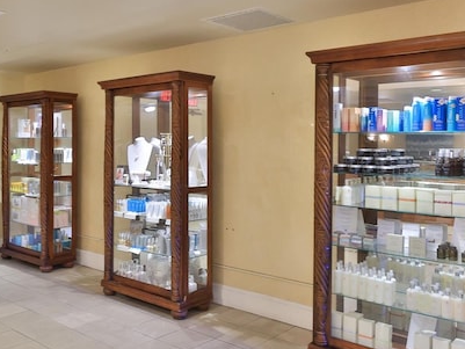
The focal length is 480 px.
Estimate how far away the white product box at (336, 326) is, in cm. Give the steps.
Edges: (337, 311), (336, 337)
Real size ~ 18.6 cm
Size in pixels = sqrt((337 - 336)**2 + (337 - 311)**2) = 26 px
Depth = focal length * real size / size in pixels = 480 * 18.6 / 26 = 343.4 cm
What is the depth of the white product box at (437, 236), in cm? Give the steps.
Edges: (434, 224), (434, 251)
Real size ~ 16.9 cm
Size in pixels = 251 - 224 = 27 px
Depth = focal length * real size / size in pixels = 480 * 16.9 / 27 = 300.4 cm
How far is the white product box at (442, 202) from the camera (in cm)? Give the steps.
Edges: (442, 189), (442, 216)
Real size ~ 16.5 cm
Size in pixels = 216 - 189 = 27 px
Depth = focal length * real size / size in pixels = 480 * 16.5 / 27 = 293.3 cm
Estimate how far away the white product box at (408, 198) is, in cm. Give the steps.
Edges: (407, 186), (407, 212)
Real size ~ 16.7 cm
Size in pixels = 212 - 186 = 26 px
Depth = focal length * real size / size in pixels = 480 * 16.7 / 26 = 308.3 cm
